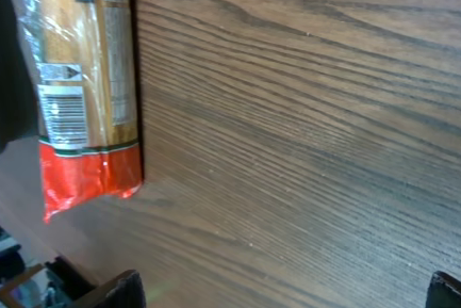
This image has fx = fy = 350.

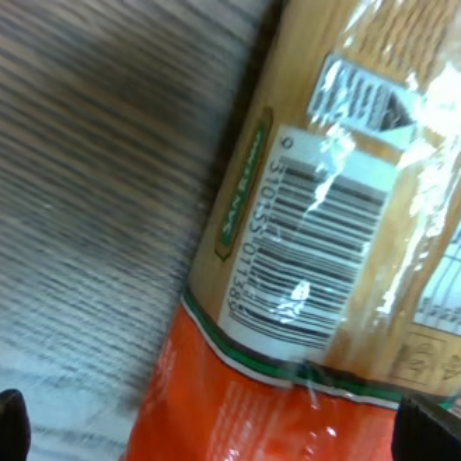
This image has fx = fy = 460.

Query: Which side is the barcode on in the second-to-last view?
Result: Left.
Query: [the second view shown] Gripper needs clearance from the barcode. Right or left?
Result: Left.
